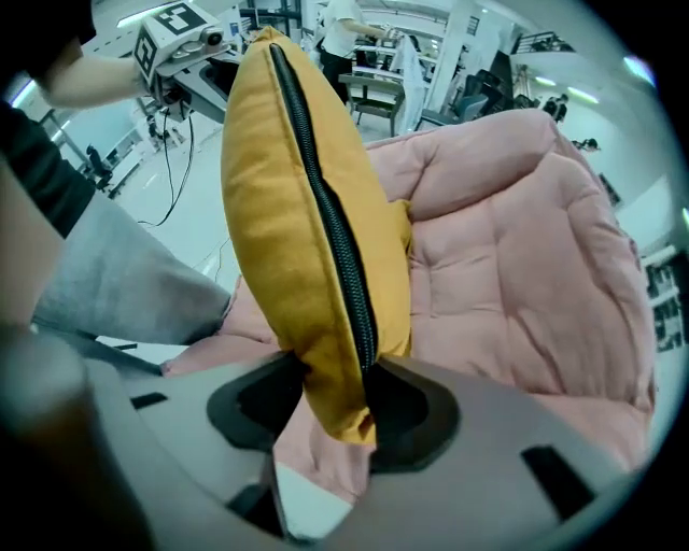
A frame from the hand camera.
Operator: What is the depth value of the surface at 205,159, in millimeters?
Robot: 1358 mm.
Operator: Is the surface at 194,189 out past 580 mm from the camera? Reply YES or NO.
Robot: YES.
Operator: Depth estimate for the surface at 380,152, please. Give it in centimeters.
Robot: 30.9 cm.
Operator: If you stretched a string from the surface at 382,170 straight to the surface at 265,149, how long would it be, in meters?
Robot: 0.318 m.
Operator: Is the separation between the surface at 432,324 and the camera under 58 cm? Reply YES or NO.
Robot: YES.
